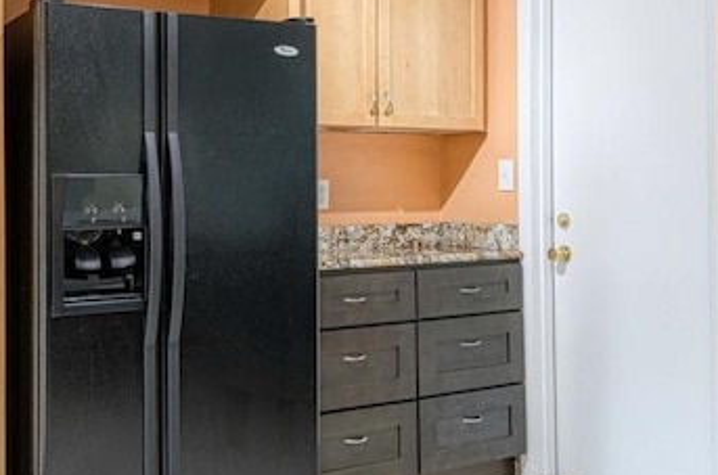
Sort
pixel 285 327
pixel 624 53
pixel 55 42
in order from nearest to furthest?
pixel 55 42 → pixel 285 327 → pixel 624 53

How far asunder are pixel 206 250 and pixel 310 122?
1.68 ft

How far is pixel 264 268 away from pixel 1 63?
952 millimetres

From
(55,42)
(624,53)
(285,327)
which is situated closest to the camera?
(55,42)

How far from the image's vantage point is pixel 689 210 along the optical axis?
3.22 metres

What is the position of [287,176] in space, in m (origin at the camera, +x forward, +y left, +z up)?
(2.70, 0.21, 0.18)

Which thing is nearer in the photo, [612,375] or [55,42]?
[55,42]

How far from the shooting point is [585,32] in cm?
353

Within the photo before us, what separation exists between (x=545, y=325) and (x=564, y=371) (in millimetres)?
195

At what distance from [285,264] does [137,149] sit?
57 centimetres

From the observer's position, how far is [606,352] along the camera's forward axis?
3562 mm

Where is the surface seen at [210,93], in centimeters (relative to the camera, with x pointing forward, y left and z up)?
(254, 42, 41)

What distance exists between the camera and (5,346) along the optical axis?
2.55m

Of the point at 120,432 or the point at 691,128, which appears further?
the point at 691,128

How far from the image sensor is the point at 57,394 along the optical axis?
2.38m

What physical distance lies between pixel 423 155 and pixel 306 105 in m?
1.40

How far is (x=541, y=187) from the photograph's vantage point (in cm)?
369

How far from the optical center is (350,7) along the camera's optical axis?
3466 millimetres

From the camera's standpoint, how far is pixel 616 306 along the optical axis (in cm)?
351

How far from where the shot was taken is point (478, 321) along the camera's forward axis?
11.7ft

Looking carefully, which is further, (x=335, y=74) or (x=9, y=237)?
(x=335, y=74)

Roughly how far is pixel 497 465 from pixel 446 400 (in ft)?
1.53

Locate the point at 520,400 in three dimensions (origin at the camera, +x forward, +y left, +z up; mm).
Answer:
(3735, -631, -639)
